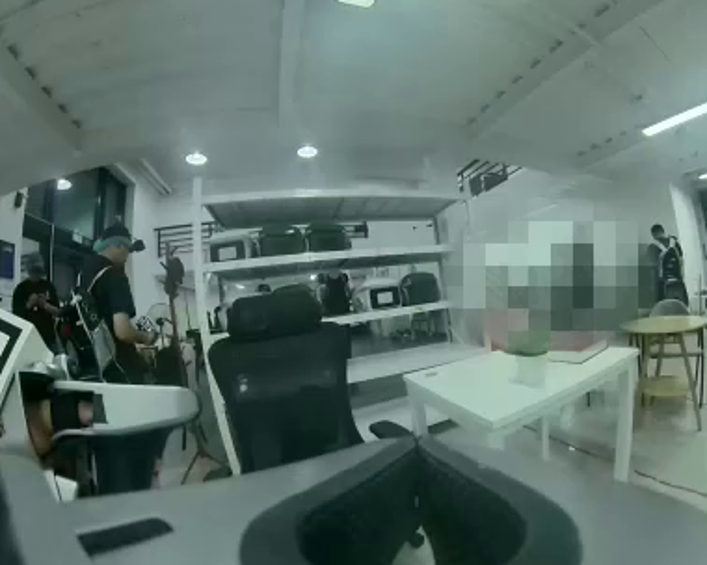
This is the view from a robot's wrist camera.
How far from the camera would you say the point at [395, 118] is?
260.0 cm from the camera.
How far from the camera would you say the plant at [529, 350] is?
69.3 cm from the camera.
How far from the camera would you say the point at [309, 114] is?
243.8 cm from the camera.
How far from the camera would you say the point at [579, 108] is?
212.5 cm from the camera.
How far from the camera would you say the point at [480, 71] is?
189.4 cm from the camera.
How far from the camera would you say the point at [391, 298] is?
201.8 cm from the camera.
